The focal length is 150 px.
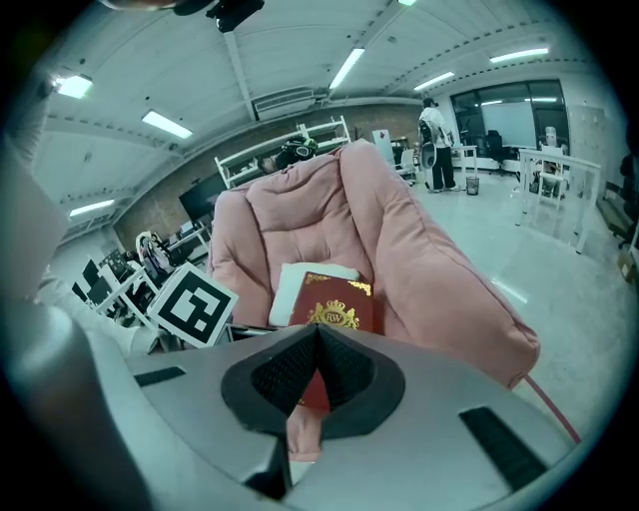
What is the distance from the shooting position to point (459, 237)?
1.194m

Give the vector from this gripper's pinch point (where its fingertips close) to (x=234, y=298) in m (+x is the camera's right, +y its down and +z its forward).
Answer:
(-0.080, -0.008, 0.029)

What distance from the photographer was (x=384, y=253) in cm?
35.5

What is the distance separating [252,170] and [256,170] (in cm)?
8.7

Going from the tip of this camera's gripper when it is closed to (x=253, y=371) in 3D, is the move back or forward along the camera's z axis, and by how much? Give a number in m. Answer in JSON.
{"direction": "back", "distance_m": 0.055}

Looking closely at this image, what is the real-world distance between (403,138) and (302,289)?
5.233 metres

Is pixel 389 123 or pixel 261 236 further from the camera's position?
pixel 389 123

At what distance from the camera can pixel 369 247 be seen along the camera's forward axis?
1.429 feet

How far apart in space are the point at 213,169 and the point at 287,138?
6.412 feet

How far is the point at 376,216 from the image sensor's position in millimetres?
395

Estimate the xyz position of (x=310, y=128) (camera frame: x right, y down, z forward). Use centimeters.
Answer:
(-23.3, -278.9, 277.2)

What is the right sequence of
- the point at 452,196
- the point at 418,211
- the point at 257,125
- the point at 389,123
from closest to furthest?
the point at 418,211 → the point at 452,196 → the point at 257,125 → the point at 389,123

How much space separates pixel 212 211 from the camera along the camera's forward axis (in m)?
3.035

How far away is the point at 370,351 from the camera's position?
0.068 m

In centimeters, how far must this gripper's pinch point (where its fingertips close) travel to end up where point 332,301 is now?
21.5

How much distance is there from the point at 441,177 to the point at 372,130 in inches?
96.30

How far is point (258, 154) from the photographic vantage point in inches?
116.53

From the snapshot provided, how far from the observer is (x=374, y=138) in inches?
121.65

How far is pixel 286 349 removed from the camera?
0.073m

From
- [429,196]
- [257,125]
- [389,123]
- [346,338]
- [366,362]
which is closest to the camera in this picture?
[366,362]

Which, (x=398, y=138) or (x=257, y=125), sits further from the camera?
(x=398, y=138)

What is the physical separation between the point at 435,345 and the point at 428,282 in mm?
98

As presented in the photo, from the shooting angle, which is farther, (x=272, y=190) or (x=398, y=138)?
(x=398, y=138)

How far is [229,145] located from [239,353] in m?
4.448

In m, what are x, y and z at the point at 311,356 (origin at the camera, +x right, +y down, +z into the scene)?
(-0.007, 0.074, 0.095)

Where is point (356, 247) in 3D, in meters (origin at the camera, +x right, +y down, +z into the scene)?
(0.114, -0.022, 0.463)

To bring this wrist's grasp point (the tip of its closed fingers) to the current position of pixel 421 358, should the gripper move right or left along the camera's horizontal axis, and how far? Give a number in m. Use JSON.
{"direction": "right", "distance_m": 0.057}
